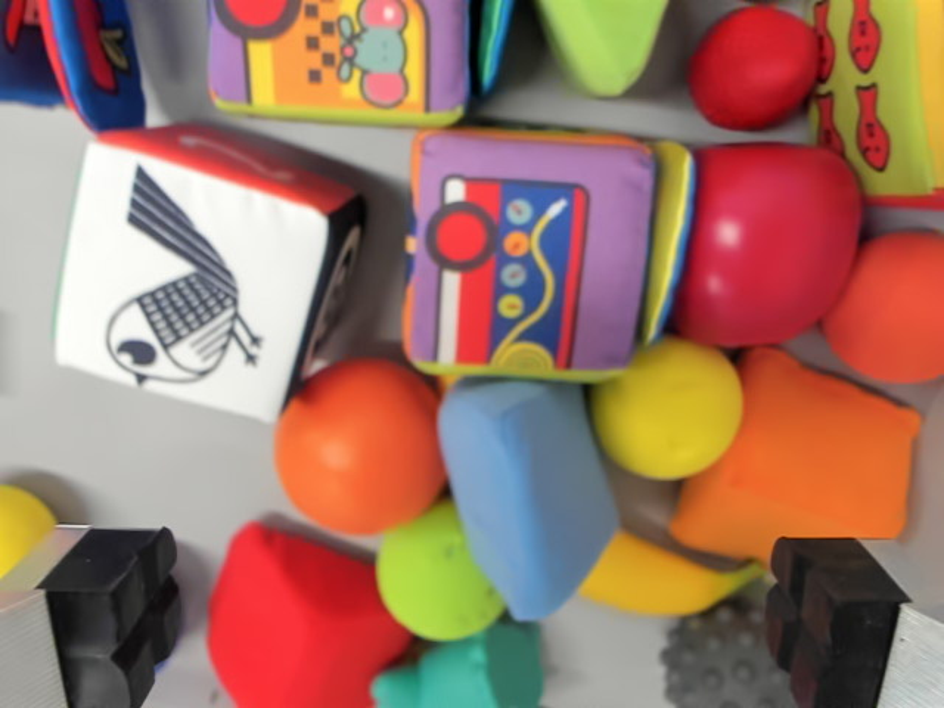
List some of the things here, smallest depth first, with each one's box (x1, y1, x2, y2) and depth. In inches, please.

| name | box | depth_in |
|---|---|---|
| blue block | [438, 379, 618, 621] | 9.2 |
| large red ball | [674, 143, 863, 347] | 10.1 |
| large red ball | [689, 6, 819, 130] | 10.5 |
| orange ball | [276, 358, 445, 534] | 11.0 |
| orange ball | [823, 232, 944, 384] | 11.3 |
| yellow ball | [590, 336, 743, 479] | 11.4 |
| green ball | [376, 502, 506, 642] | 12.2 |
| orange fabric cube | [671, 348, 920, 562] | 12.3 |
| red block | [208, 522, 412, 708] | 12.5 |
| yellow ball | [0, 485, 56, 578] | 12.7 |
| gray spiky ball | [662, 597, 796, 708] | 13.1 |
| yellow toy banana | [580, 531, 764, 615] | 13.4 |

